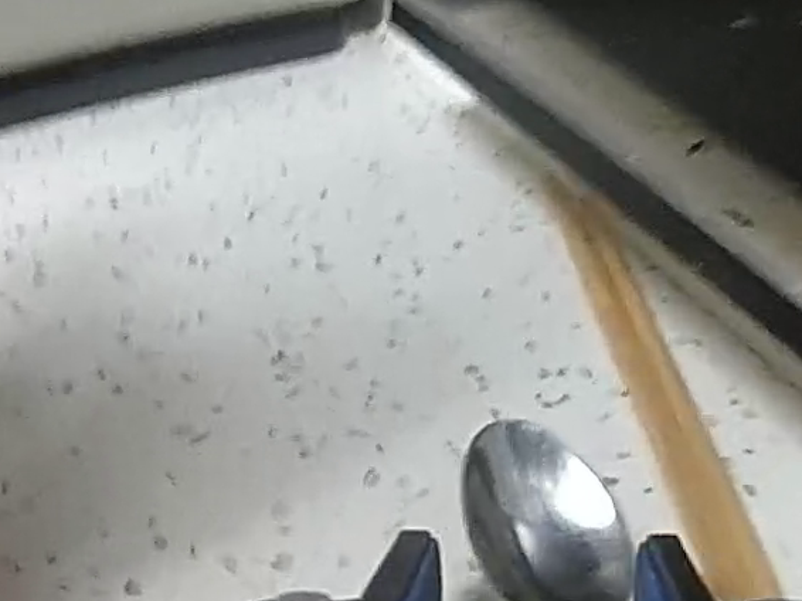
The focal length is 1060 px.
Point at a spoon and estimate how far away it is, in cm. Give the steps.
Position in the image: (544, 525)
Edge pixels: (502, 597), (629, 534)
Apparent span = √((629 - 502)² + (597 - 534)²) = 142 px
Real span ≈ 2.7 cm
Distance = focal length · real span / apparent span = 1060 · 2.7 / 142 = 20.2 cm
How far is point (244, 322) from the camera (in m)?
0.245
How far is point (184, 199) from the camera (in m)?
0.281
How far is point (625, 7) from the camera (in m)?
0.208
